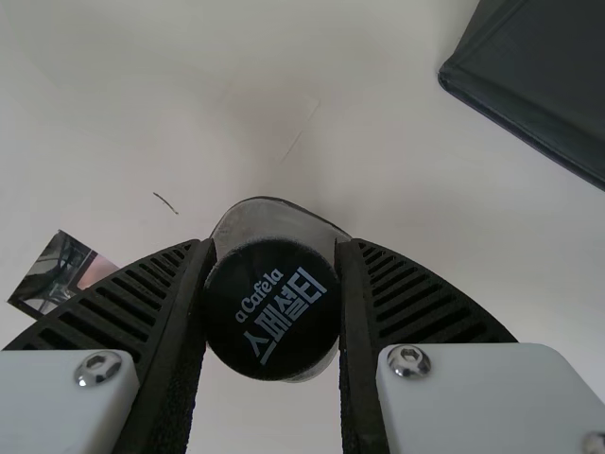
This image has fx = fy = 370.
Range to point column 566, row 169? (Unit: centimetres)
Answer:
Approximately 28 centimetres.
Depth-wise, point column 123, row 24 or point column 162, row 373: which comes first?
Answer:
Point column 162, row 373 is closer.
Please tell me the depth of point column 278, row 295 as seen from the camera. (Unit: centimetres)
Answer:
9 centimetres from the camera.
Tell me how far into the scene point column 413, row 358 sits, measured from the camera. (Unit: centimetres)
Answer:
I'd say 6 centimetres.
